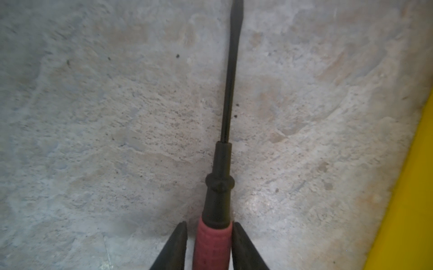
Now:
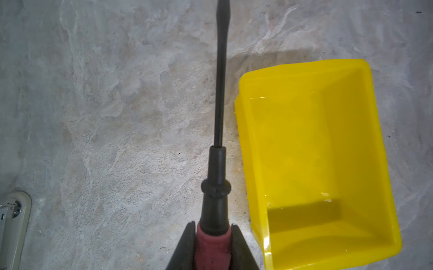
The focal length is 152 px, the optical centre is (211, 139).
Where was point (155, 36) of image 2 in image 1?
out of view
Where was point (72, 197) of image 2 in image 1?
out of view
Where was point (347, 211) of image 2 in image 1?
out of view
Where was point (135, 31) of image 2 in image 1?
out of view
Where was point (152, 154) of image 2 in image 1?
[151, 100]
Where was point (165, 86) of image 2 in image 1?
out of view
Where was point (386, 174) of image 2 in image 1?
out of view
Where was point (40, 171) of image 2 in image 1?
out of view
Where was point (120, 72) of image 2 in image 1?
out of view
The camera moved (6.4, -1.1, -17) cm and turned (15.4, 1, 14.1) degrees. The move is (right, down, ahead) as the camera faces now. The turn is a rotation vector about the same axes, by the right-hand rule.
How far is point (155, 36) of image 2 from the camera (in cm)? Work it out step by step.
Match in image 1: out of view, so can't triangulate
Depth ≈ 26.4 cm
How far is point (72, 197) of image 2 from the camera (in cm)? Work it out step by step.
Match in image 1: out of view, so can't triangulate
Depth ≈ 24.2 cm
